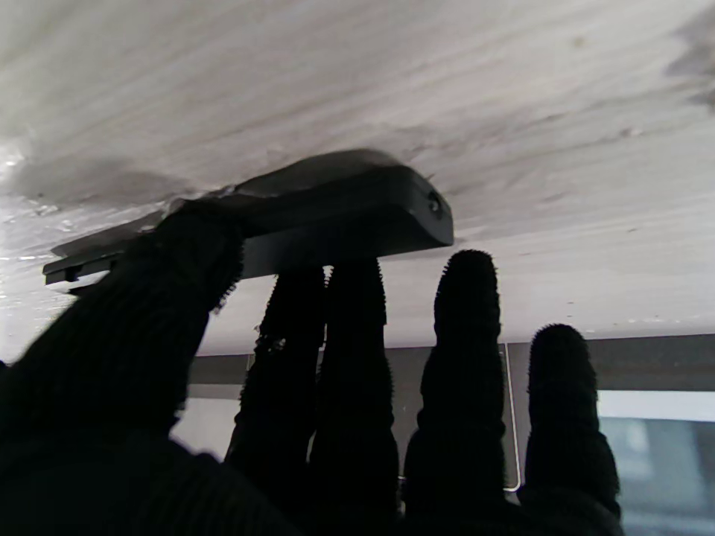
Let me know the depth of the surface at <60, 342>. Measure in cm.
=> Roughly 6.0cm from the viewpoint.
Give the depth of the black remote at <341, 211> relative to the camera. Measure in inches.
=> 3.5in.
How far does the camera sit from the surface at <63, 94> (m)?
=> 0.068m or so.
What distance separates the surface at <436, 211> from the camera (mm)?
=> Its depth is about 97mm.
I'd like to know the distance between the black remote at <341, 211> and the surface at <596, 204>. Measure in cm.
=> approx 7.3cm
